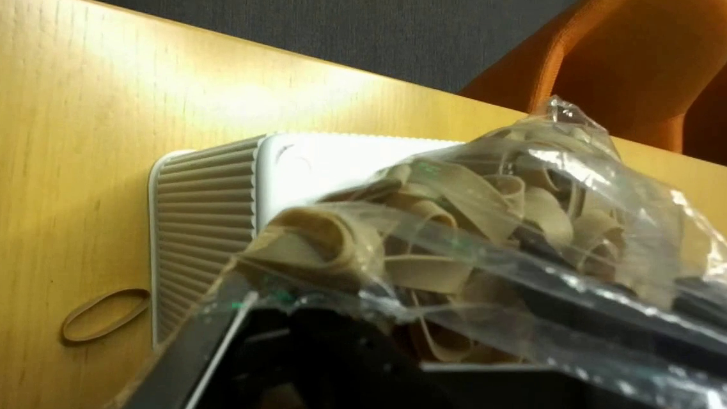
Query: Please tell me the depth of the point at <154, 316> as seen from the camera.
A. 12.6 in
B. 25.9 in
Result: A.
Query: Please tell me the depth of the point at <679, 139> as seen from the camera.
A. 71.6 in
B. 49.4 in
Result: B.
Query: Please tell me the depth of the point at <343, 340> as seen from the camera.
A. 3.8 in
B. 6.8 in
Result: A.
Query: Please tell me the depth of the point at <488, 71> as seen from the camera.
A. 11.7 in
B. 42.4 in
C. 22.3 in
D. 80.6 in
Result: B.
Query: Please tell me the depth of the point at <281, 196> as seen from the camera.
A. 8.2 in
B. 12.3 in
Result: A.
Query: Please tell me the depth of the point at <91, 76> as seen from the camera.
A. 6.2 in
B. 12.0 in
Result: B.
